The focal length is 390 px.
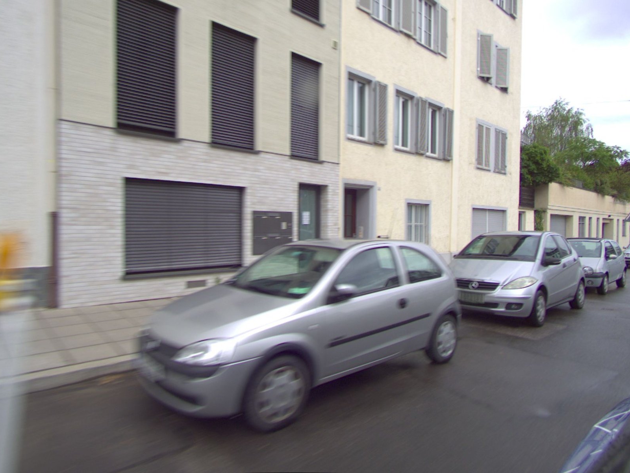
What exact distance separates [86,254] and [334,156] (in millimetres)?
6126

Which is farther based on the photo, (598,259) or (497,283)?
(598,259)

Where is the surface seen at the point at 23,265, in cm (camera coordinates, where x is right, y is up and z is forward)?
(-443, -42, 568)

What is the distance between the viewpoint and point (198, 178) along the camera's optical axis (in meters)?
7.52

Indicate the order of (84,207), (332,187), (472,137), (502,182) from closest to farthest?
(84,207) → (332,187) → (472,137) → (502,182)

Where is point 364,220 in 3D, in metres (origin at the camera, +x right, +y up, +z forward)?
(1.44, 0.44, 11.61)

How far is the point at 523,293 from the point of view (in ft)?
21.2

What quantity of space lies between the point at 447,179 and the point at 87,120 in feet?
38.5

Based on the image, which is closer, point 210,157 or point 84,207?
point 84,207

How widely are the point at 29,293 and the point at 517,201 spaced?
1896 cm

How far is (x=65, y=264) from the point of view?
589cm

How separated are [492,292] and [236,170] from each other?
5233 mm

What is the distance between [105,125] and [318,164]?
4.86 m

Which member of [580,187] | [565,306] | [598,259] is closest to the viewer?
[565,306]

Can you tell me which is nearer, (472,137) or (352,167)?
(352,167)

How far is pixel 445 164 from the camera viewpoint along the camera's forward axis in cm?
1418

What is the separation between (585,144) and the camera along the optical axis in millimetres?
28903

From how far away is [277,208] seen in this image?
28.4 feet

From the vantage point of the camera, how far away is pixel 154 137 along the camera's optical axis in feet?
22.3

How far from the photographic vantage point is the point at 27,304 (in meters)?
5.67

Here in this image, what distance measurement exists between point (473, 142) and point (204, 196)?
469 inches

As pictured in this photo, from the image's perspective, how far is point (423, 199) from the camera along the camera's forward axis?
13265 mm

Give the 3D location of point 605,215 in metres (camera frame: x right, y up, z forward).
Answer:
(21.19, 1.52, 29.88)
